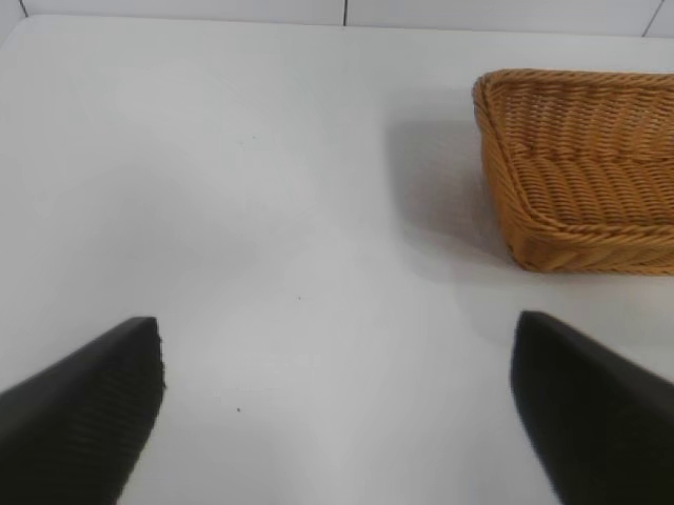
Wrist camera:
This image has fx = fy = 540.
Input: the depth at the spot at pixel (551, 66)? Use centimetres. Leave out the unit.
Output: 65.6
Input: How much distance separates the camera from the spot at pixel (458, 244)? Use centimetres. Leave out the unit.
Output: 47.1
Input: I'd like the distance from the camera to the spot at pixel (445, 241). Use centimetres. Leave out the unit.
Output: 47.3
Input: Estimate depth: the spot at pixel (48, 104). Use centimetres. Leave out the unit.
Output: 55.4
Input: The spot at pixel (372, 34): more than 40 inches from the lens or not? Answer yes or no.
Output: no
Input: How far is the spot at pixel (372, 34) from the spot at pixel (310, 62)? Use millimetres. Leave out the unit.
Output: 100
